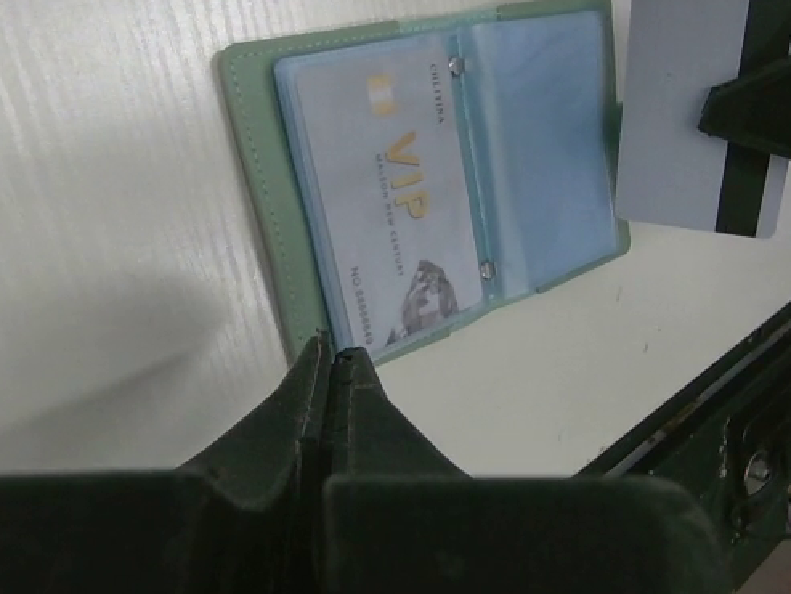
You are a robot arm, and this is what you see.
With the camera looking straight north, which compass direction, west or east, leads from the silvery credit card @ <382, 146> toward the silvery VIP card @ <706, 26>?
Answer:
east
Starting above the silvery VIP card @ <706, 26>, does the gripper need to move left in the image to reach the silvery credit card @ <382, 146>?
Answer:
yes
